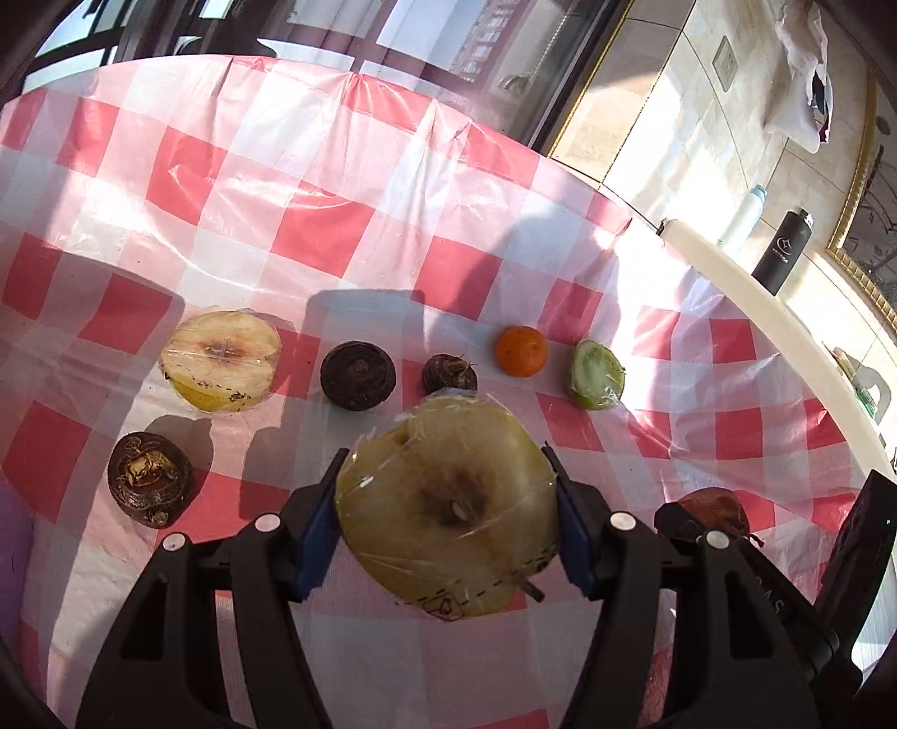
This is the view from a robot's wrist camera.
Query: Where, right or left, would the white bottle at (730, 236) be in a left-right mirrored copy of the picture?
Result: Left.
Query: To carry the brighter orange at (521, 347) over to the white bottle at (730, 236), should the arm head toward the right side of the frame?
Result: Yes.
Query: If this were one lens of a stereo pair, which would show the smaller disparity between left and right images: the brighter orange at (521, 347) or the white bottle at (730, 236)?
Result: The white bottle.
